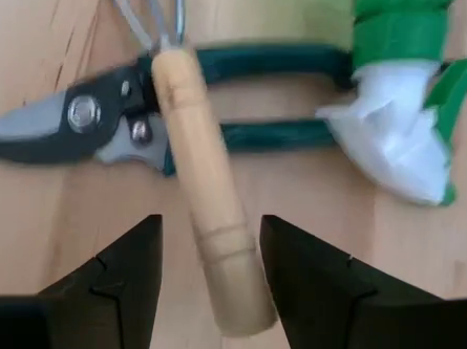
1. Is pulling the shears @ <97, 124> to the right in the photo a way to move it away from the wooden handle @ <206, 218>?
no
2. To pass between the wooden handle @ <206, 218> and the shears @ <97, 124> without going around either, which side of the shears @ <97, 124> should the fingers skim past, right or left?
right
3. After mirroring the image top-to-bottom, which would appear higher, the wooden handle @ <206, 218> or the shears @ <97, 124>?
the wooden handle
